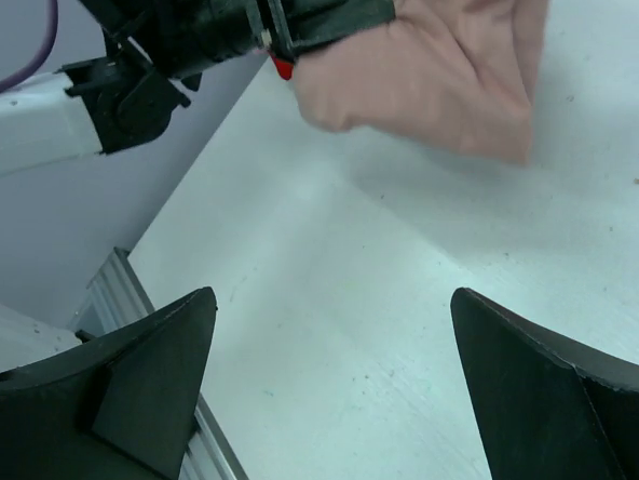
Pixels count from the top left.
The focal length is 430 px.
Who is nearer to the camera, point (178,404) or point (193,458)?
point (178,404)

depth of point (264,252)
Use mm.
580 millimetres

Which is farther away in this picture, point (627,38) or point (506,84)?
point (627,38)

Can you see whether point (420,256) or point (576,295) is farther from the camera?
point (420,256)

